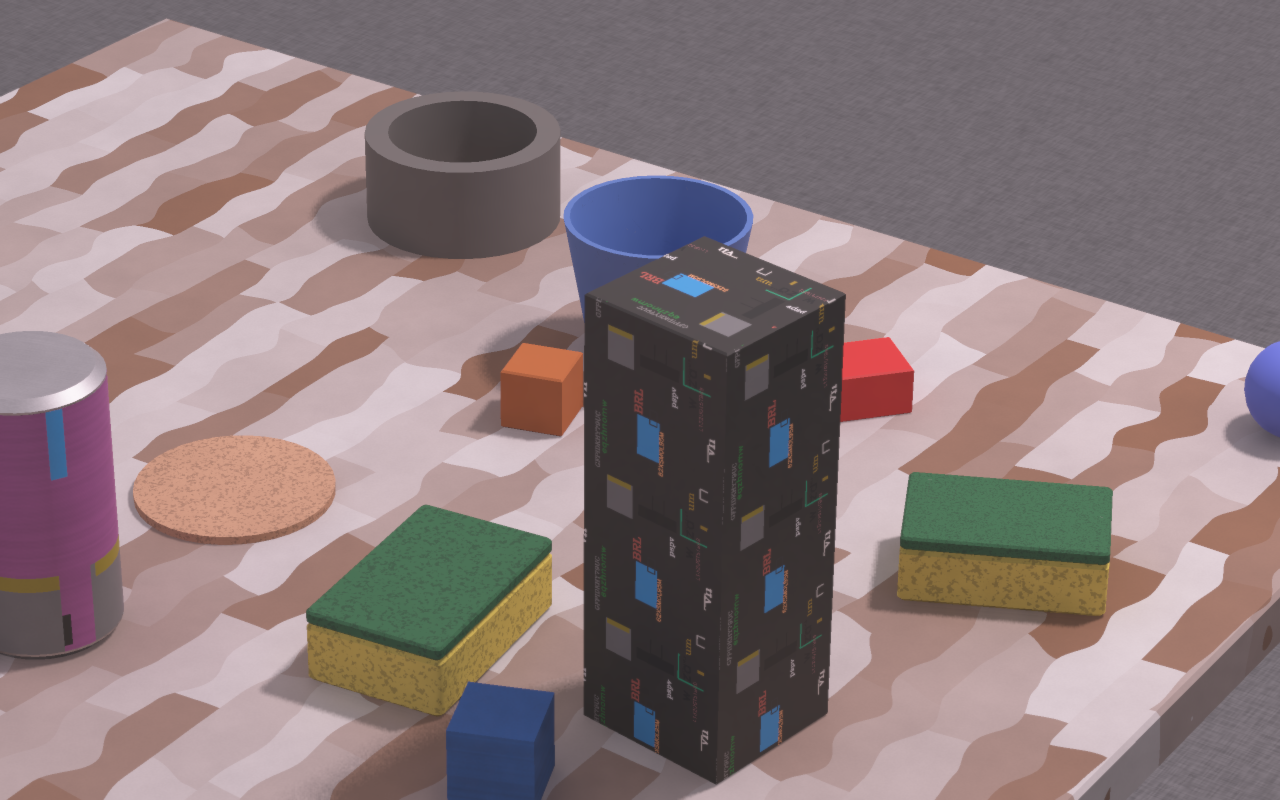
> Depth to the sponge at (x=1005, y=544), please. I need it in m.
1.45 m or so.
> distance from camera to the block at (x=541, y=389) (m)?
It's roughly 1.58 m from the lens.
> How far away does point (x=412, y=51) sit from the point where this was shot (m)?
Point (x=412, y=51) sits about 3.88 m away.
